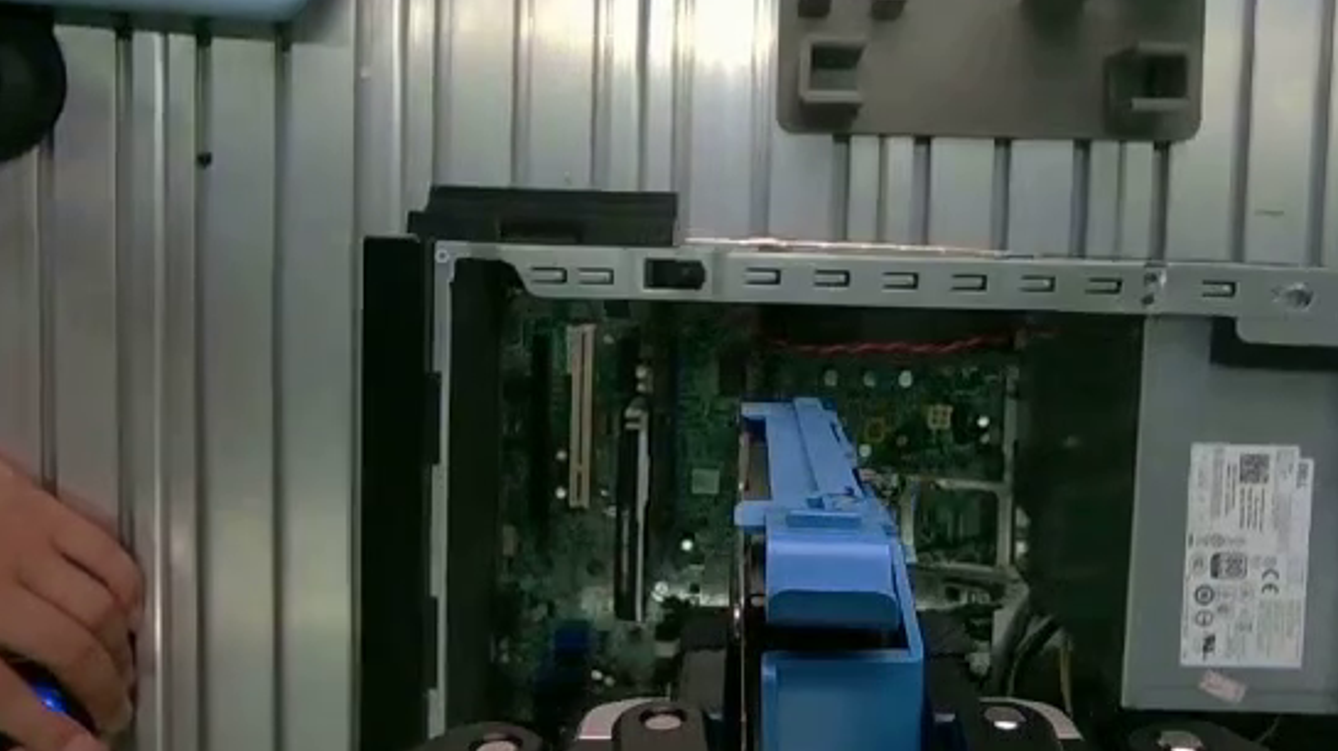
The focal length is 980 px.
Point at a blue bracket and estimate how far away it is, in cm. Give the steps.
Pixel: (843, 688)
Opposite edges: (781, 635), (918, 623)
Apparent span = √((918 − 781)² + (635 − 623)²) = 138 px
True span ≈ 1.9 cm
Depth = focal length × true span ÷ apparent span = 980 × 1.9 ÷ 138 = 13.5 cm
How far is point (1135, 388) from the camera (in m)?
0.335
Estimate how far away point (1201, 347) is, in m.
0.329
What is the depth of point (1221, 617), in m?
0.334
